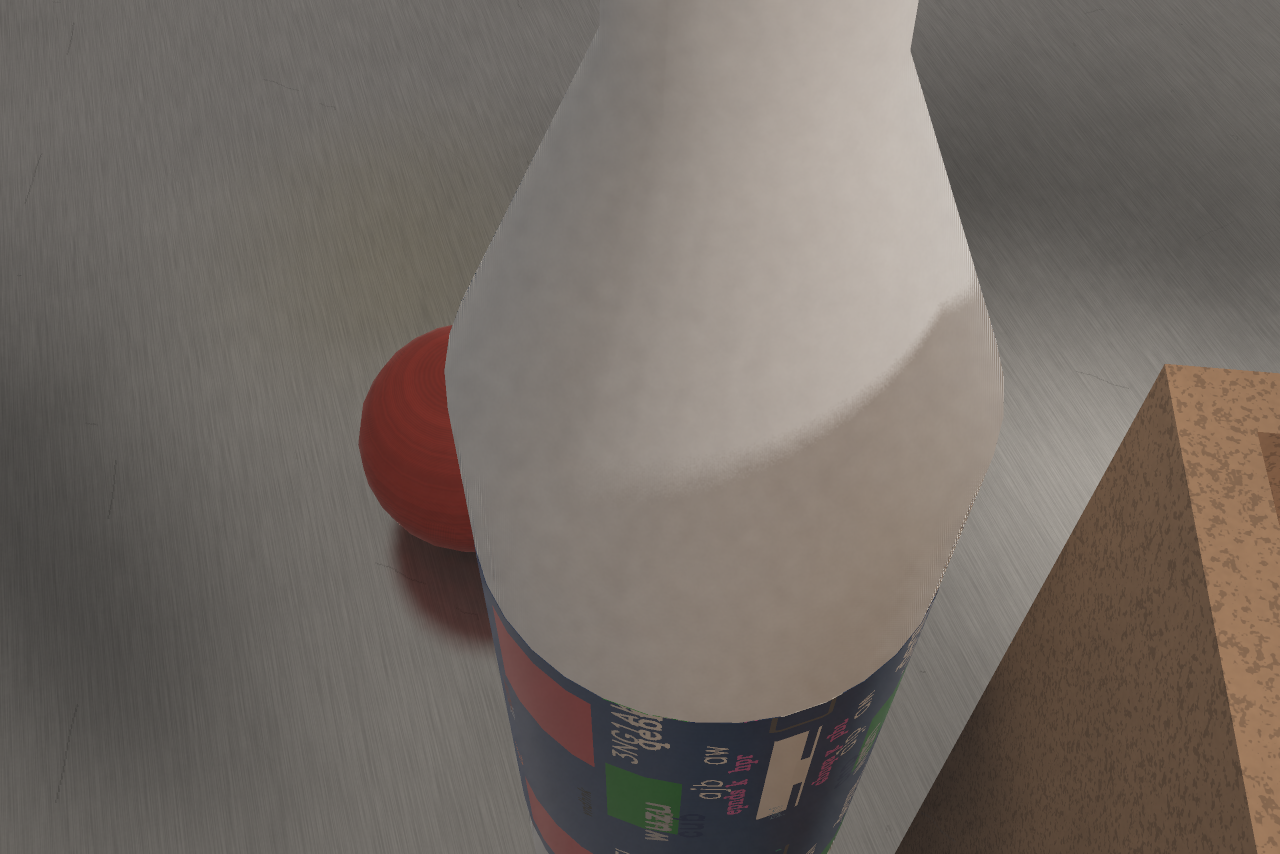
Q1. Can you tell how far pixel (364, 405) is from the camera, in cm?
A1. 34.2

Q2. What is the depth value of pixel (549, 775), in cm?
A2. 22.3

Q3. How long would a straight line from pixel (489, 769) to pixel (572, 114) be, in cm?
A3. 23.2

Q4. Is the camera more than 100 centimetres away from pixel (91, 357)? (yes/no)
A4. No.

Q5. Which sits closer to the camera, pixel (572, 114) or pixel (489, 769), in this frame?
A5. pixel (572, 114)

Q6. I need the actual distance from pixel (333, 736) to pixel (91, 357), not the on-screen one. (in cm)
A6. 16.4

Q7. Tell me how far it is between pixel (364, 405) and pixel (549, 775). (in cm)
A7. 15.0

Q8. is pixel (1202, 357) nearer to camera compared to pixel (333, 736)
(yes/no)
A8. No.

